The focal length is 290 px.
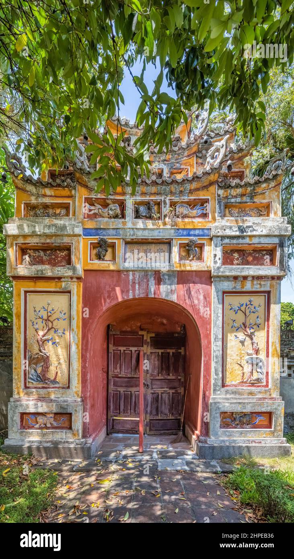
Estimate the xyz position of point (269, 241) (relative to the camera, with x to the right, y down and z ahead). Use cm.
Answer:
(225, -70, 525)

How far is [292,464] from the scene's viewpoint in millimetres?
4742

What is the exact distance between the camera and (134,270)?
5.32 m

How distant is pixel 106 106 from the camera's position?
2494 mm

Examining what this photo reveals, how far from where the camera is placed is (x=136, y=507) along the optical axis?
363cm

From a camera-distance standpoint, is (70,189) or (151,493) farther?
(70,189)

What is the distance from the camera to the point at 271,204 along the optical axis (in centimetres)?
538

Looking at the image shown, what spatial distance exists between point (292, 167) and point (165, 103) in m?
5.09

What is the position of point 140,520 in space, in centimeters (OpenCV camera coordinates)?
(-7, 285, 339)

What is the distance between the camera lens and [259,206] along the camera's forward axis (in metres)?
5.46

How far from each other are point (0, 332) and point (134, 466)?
387cm

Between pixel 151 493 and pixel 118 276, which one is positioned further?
pixel 118 276

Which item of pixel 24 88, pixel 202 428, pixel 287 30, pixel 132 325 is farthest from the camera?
pixel 132 325

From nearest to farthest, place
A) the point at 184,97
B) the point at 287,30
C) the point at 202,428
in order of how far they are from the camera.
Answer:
the point at 287,30 < the point at 184,97 < the point at 202,428

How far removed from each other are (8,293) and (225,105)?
8103 mm

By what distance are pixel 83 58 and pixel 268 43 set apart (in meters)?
1.45

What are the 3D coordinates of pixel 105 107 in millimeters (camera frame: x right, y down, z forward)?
(-360, -1505, 2518)

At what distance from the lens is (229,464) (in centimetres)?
477

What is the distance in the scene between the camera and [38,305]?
17.3 ft

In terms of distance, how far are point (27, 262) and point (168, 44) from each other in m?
4.25

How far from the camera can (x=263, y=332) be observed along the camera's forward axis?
5.28 metres

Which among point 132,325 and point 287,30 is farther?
point 132,325

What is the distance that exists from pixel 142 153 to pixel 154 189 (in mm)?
2699
